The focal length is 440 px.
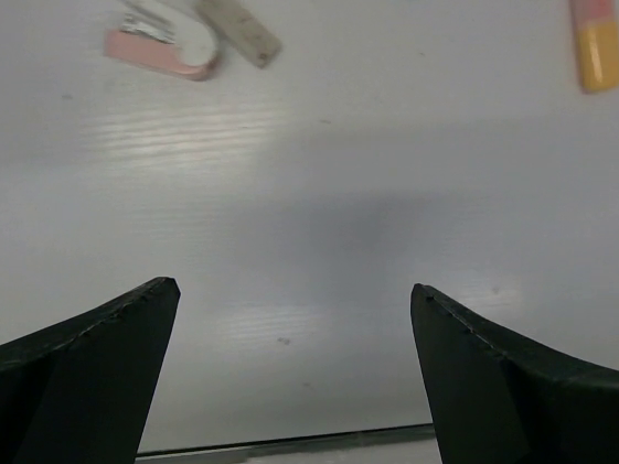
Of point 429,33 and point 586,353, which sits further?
point 586,353

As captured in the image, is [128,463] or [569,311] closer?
[128,463]

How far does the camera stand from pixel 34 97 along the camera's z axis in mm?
275

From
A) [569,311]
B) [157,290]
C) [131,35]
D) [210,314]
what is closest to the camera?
[157,290]

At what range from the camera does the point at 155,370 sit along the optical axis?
0.131 metres

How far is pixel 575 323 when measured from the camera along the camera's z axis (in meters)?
0.337

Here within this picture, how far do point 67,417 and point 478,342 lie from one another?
8.5 centimetres

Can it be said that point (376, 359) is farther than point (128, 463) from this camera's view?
Yes

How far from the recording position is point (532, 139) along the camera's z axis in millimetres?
306

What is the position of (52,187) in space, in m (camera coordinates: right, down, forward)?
(-0.171, -0.029, 0.286)

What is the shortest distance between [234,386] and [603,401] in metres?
0.303

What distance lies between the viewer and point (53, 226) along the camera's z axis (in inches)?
11.45

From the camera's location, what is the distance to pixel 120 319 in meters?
0.107

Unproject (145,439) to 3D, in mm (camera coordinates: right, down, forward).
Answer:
(-126, 160, 327)

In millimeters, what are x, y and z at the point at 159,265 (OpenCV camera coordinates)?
(-105, 23, 302)

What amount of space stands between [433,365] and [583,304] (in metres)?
0.279

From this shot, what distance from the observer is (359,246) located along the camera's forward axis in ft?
1.021

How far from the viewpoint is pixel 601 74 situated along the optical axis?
0.937ft

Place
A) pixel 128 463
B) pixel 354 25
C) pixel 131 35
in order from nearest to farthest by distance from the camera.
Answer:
1. pixel 128 463
2. pixel 131 35
3. pixel 354 25

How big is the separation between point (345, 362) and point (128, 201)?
7.69 inches

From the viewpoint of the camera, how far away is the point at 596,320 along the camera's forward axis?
1.110ft

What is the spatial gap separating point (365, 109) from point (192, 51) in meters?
0.116

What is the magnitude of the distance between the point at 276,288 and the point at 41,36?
0.220 metres
